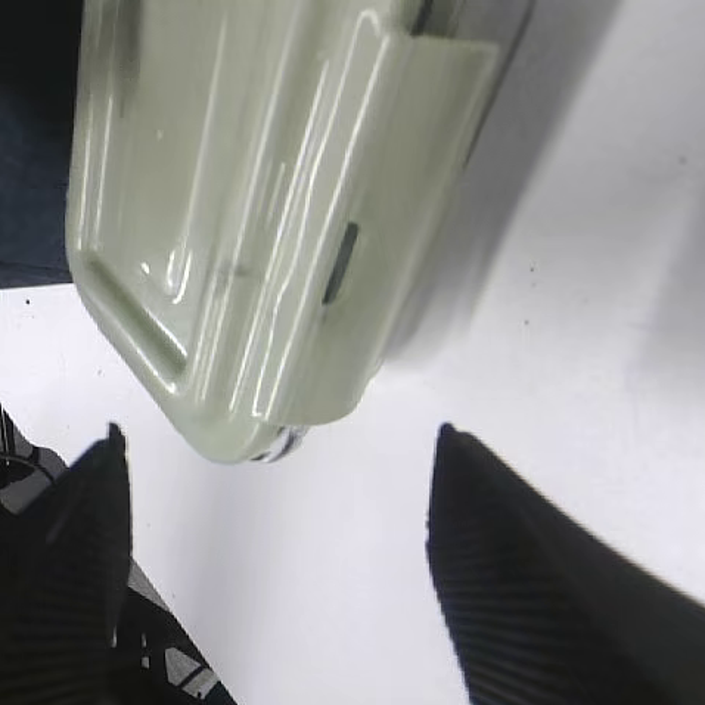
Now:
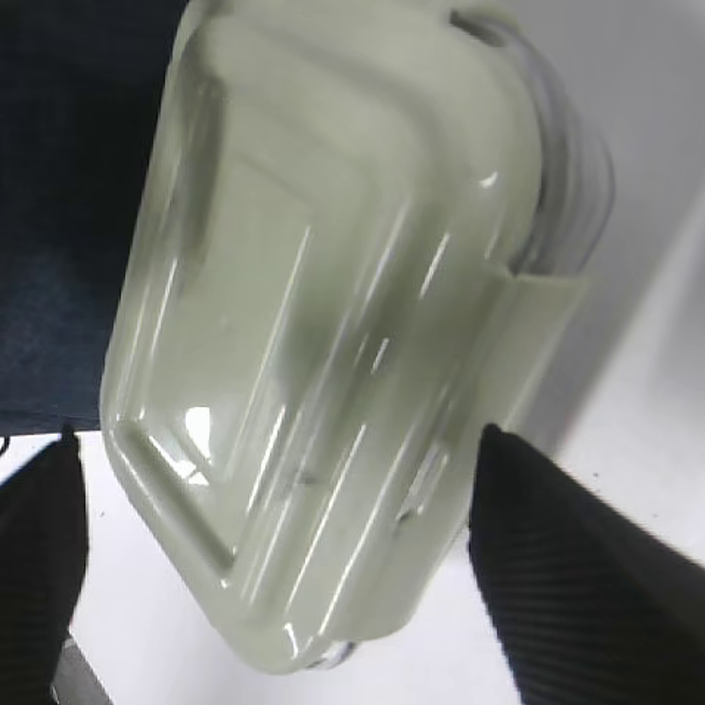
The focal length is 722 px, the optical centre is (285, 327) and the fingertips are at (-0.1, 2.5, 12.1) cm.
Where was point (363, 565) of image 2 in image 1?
[299, 350]
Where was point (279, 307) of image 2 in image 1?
[207, 107]
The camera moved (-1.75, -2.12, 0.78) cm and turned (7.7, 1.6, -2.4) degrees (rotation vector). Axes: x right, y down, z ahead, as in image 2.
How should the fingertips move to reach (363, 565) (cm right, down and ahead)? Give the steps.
In image 1: (299, 350)
Lens distortion: small
Without the rotation = (299, 350) rotated by (-7.7, -1.6, 2.4) degrees = (276, 448)
Parallax in y = 448 - 565 = -117 px
Pixels from centre = 448 - 327 = 121 px
Depth = (focal length · move down - pixels from centre · move ahead) / parallax = (722 · (-2.12) - 121 · 0.78) / (-117) = (-1530.64 - 94.38) / (-117) = -1625.02 / (-117) = 13.9 cm
Right of the camera = (x - centre x) · depth / focal length = (363 - 285) · 13.9 / 722 = 1.5 cm
Down from the camera = (y - centre y) · depth / focal length = (565 - 327) · 13.9 / 722 = 4.6 cm
Offset = (right, down, depth) - fingertips = (1.5, 4.6, 13.9) - (-0.1, 2.5, 12.1) = (1.6, 2.1, 1.8) cm
Would the fingertips close on that exact spot? no
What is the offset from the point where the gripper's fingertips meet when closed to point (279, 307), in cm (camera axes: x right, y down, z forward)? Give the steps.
In image 1: (207, 107)
Lens distortion: small
Without the rotation = (207, 107) rotated by (-7.7, -1.6, 2.4) degrees = (196, 206)
Parallax in y = 206 - 307 = -101 px
Pixels from centre = 206 - 327 = -121 px
Depth = (focal length · move down - pixels from centre · move ahead) / parallax = (722 · (-2.12) - (-121) · 0.78) / (-101) = (-1530.64 - (-94.38)) / (-101) = -1436.26 / (-101) = 14.2 cm
Right of the camera = (x - centre x) · depth / focal length = (279 - 285) · 14.2 / 722 = -0.1 cm
Down from the camera = (y - centre y) · depth / focal length = (307 - 327) · 14.2 / 722 = -0.4 cm
Offset = (right, down, depth) - fingertips = (-0.1, -0.4, 14.2) - (-0.1, 2.5, 12.1) = (0.0, -2.9, 2.1) cm
Would the fingertips close on that exact spot? no
